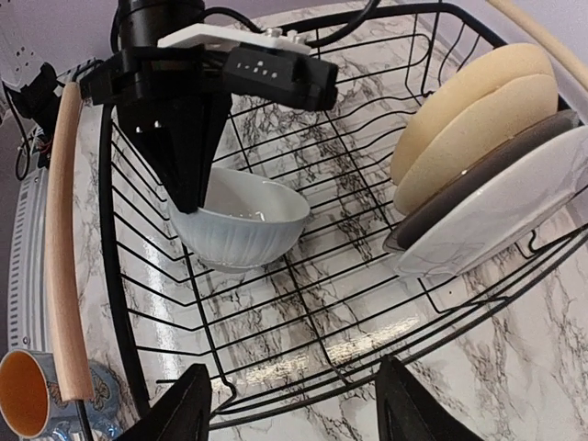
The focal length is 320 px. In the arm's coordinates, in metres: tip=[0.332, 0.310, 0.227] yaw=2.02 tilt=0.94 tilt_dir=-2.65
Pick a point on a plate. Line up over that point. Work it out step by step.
Plate: at (527, 192)
Spot straight below the gripper: (302, 370)
Offset right in the image ≈ 0.138 m
Offset up in the image ≈ 0.083 m
Image right, in the arm's axes = (cos(yaw), sin(yaw)) = (cos(2.02), sin(2.02)) = (-0.434, 0.901)
Image up, in the arm's axes = (-sin(yaw), cos(yaw)) = (-0.901, -0.434)
Move = offset right · image right + offset up · image up = 0.138 · (-0.434, 0.901) + 0.083 · (-0.901, -0.434) = (-0.135, 0.088) m
Target = tip + move = (0.332, 0.310) + (-0.135, 0.088) = (0.197, 0.398) m
Distance to move = √((-0.135)² + 0.088²) = 0.161 m
Lined up already (within 0.02 m)? 0.161 ≥ 0.02, so no
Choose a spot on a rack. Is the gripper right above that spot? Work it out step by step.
Rack: at (295, 333)
Spot straight below the gripper: (302, 370)
Offset right in the image ≈ -0.007 m
Offset up in the image ≈ 0.039 m
Image right, in the arm's axes = (cos(yaw), sin(yaw)) = (cos(2.02), sin(2.02)) = (-0.434, 0.901)
Image up, in the arm's axes = (-sin(yaw), cos(yaw)) = (-0.901, -0.434)
Move = offset right · image right + offset up · image up = -0.007 · (-0.434, 0.901) + 0.039 · (-0.901, -0.434) = (-0.032, -0.023) m
Target = tip + move = (0.332, 0.310) + (-0.032, -0.023) = (0.300, 0.287) m
Distance to move = √((-0.032)² + (-0.023)²) = 0.039 m
Lined up (within 0.02 m)? 0.039 ≥ 0.02, so no
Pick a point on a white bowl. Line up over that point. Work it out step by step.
White bowl: at (237, 247)
Spot straight below the gripper: (302, 370)
Offset right in the image ≈ -0.043 m
Offset up in the image ≈ 0.085 m
Image right, in the arm's axes = (cos(yaw), sin(yaw)) = (cos(2.02), sin(2.02)) = (-0.434, 0.901)
Image up, in the arm's axes = (-sin(yaw), cos(yaw)) = (-0.901, -0.434)
Move = offset right · image right + offset up · image up = -0.043 · (-0.434, 0.901) + 0.085 · (-0.901, -0.434) = (-0.058, -0.076) m
Target = tip + move = (0.332, 0.310) + (-0.058, -0.076) = (0.274, 0.234) m
Distance to move = √((-0.058)² + (-0.076)²) = 0.096 m
Lined up already (within 0.02 m)? 0.096 ≥ 0.02, so no
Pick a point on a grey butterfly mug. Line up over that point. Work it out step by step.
Grey butterfly mug: at (48, 411)
Spot straight below the gripper: (302, 370)
Offset right in the image ≈ -0.207 m
Offset up in the image ≈ -0.059 m
Image right, in the arm's axes = (cos(yaw), sin(yaw)) = (cos(2.02), sin(2.02)) = (-0.434, 0.901)
Image up, in the arm's axes = (-sin(yaw), cos(yaw)) = (-0.901, -0.434)
Move = offset right · image right + offset up · image up = -0.207 · (-0.434, 0.901) + (-0.059) · (-0.901, -0.434) = (0.143, -0.161) m
Target = tip + move = (0.332, 0.310) + (0.143, -0.161) = (0.475, 0.149) m
Distance to move = √(0.143² + (-0.161)²) = 0.215 m
Lined up already (within 0.02 m)? 0.215 ≥ 0.02, so no
